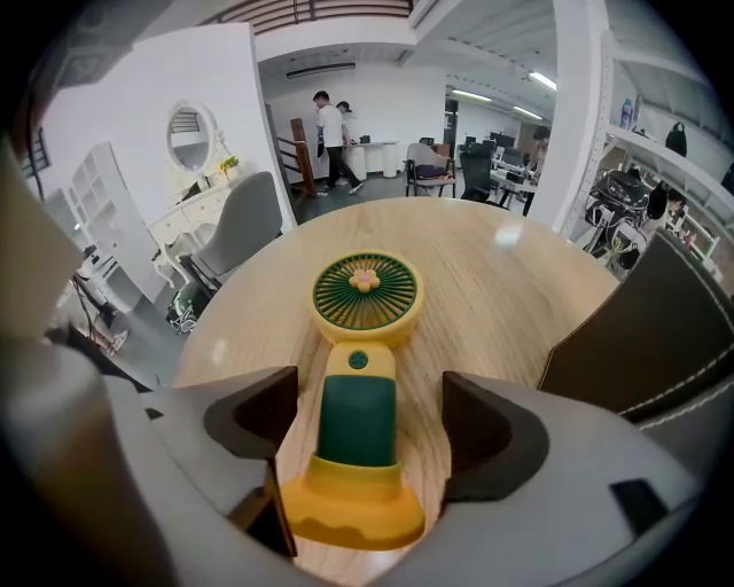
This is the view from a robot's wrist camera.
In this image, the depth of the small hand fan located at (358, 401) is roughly 8.9 cm.
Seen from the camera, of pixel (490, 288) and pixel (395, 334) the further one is pixel (490, 288).
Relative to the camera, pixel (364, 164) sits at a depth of 330.4 cm.
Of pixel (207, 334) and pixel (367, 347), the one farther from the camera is pixel (207, 334).
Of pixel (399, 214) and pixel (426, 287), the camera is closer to pixel (426, 287).
